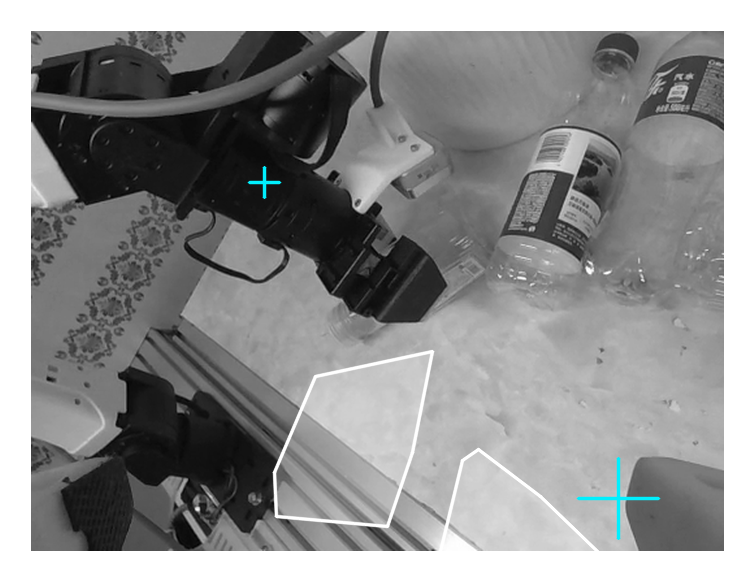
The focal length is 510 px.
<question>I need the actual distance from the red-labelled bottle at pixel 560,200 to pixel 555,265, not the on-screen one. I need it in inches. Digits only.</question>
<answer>1.8</answer>
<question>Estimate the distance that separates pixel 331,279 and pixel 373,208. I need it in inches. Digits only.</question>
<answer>2.4</answer>
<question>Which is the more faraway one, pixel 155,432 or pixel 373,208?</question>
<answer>pixel 155,432</answer>
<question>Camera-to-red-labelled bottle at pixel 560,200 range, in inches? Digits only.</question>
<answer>13.9</answer>
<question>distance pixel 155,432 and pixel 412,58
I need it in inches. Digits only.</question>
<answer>15.1</answer>
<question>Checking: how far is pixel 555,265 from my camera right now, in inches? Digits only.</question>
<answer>14.0</answer>
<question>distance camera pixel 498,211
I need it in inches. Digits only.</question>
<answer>18.2</answer>
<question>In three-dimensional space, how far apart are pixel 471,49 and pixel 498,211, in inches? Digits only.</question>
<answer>5.5</answer>
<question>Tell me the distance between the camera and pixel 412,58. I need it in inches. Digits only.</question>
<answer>15.5</answer>
